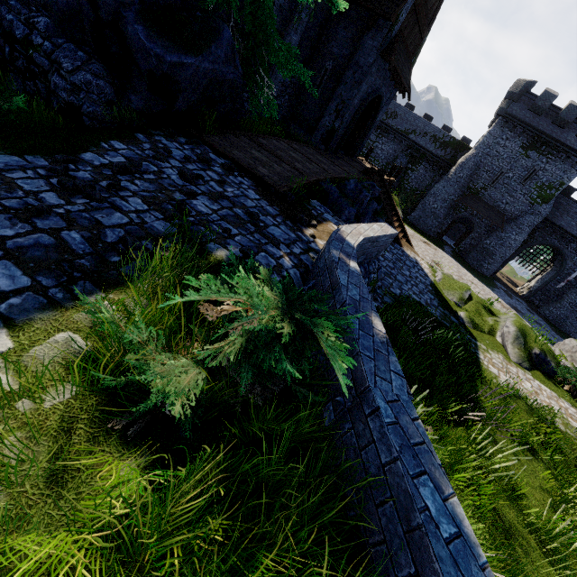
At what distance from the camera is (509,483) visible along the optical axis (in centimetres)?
642

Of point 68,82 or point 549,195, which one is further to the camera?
point 549,195

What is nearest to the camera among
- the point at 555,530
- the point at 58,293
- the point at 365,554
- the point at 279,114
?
the point at 365,554

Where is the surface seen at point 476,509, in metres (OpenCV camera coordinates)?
(3.50, 4.12, 5.37)

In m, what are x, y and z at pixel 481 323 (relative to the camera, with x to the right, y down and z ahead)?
(8.66, 1.55, 12.91)

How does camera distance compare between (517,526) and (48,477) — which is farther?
(517,526)

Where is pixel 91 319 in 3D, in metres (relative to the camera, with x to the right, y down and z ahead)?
(-1.66, 0.26, 2.43)

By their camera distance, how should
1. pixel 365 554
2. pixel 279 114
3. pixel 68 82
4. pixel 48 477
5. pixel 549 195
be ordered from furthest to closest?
pixel 549 195 > pixel 279 114 > pixel 68 82 > pixel 365 554 > pixel 48 477

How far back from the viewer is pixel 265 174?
7.55m

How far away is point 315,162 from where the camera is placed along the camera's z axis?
1201 centimetres

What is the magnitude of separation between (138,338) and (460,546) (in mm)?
2447

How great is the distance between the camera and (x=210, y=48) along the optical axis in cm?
599

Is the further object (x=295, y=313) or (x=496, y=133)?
(x=496, y=133)

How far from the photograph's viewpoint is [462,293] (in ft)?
46.9

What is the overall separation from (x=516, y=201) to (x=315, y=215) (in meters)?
36.5

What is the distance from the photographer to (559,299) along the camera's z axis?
115 ft

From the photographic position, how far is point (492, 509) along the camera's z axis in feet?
18.2

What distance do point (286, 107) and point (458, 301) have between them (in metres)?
13.2

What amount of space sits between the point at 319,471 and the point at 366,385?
2.62 feet

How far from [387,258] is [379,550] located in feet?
43.1

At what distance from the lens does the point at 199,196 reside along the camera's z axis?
4992mm

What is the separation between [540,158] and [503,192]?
4280 mm

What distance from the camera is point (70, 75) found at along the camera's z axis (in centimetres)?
584
